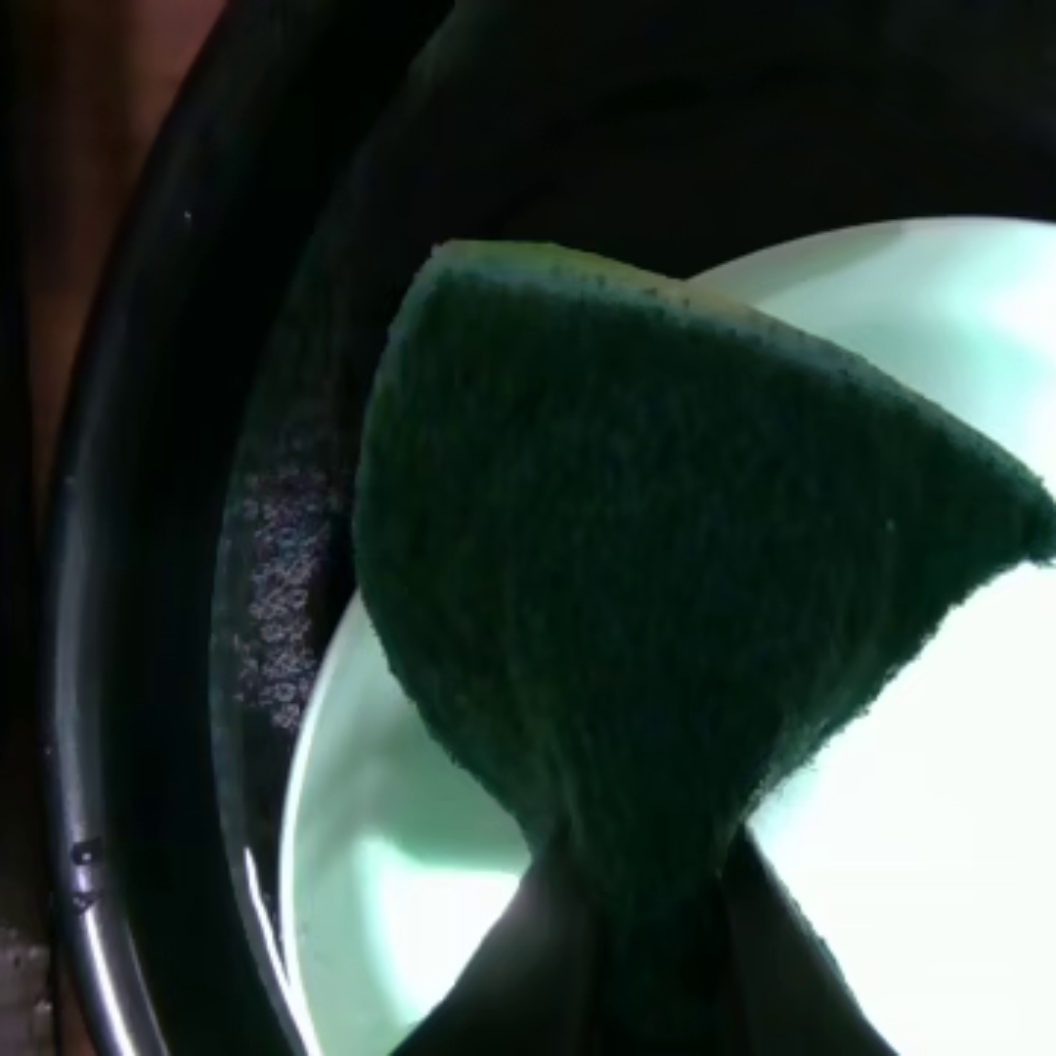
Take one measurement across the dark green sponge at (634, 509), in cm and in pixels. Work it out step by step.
True span ≈ 4.9 cm
Endpoints: (416, 705), (823, 341)
Span in the image = √((823 − 416)² + (705 − 341)²) = 546 px
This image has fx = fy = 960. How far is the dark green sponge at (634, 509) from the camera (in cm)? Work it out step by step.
Depth = focal length × true span / span in the image = 960 × 4.9 / 546 = 8.6 cm
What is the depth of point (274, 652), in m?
0.14
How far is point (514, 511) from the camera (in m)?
0.08
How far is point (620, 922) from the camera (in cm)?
8.0
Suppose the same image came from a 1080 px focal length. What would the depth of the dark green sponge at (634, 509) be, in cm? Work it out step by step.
Depth = focal length × true span / span in the image = 1080 × 4.9 / 546 = 9.7 cm
